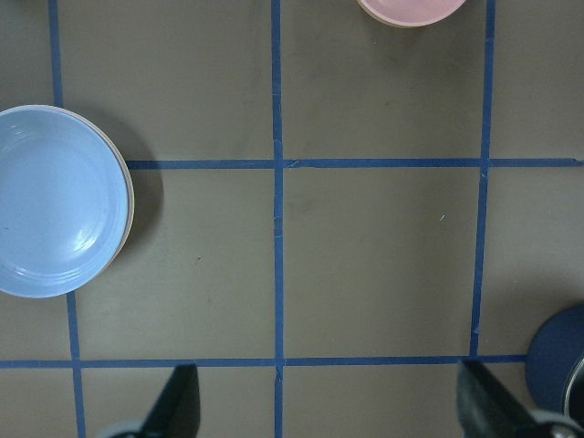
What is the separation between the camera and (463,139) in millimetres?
485

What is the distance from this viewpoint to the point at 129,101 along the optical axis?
0.474 metres

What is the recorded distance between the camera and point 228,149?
482mm

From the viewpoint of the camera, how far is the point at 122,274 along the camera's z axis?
1.637ft

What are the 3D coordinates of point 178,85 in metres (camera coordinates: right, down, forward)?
(-0.133, -0.147, 0.472)

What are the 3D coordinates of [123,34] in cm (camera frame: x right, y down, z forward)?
(-19.2, -20.1, 46.4)

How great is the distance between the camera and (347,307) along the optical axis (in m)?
0.507

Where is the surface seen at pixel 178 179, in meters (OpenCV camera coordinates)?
(-0.137, -0.042, 0.486)

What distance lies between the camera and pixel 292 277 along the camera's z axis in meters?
0.502

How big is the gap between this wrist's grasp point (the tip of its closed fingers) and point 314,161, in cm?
34.9

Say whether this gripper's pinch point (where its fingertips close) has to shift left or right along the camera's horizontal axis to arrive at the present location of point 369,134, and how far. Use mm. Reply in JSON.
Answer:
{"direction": "right", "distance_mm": 71}

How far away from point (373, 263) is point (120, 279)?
0.301m

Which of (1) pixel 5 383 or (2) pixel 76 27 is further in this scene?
(1) pixel 5 383

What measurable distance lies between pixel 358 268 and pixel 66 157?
358 mm

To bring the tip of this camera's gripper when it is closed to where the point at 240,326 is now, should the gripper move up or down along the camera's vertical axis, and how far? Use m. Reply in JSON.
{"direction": "down", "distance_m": 0.073}

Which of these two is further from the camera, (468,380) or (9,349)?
(9,349)

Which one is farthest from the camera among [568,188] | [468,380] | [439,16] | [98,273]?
[568,188]

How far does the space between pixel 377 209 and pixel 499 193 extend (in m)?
0.145

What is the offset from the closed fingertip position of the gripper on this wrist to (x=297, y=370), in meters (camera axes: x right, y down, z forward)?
(-0.011, 0.128, 0.356)

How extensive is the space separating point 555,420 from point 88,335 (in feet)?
1.802

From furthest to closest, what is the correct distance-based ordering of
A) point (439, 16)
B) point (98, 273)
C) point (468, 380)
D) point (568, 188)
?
point (568, 188)
point (98, 273)
point (439, 16)
point (468, 380)

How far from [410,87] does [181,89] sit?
0.846 feet

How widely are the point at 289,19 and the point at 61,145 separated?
291 mm

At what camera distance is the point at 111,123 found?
47.7 centimetres

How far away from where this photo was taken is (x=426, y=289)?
0.506 m

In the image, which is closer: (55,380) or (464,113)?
(464,113)

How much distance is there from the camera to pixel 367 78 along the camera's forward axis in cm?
47.5
